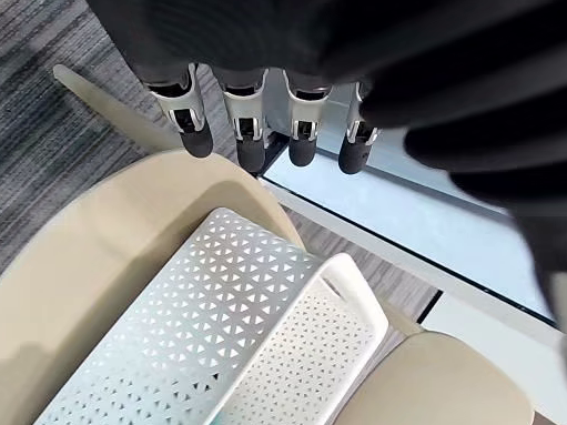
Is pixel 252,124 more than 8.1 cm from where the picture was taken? yes
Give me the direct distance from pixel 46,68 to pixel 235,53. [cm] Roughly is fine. 67
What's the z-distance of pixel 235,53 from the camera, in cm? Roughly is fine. 7
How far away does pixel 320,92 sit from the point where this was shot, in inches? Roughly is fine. 5
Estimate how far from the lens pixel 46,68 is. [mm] 586
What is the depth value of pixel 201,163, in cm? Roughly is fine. 27
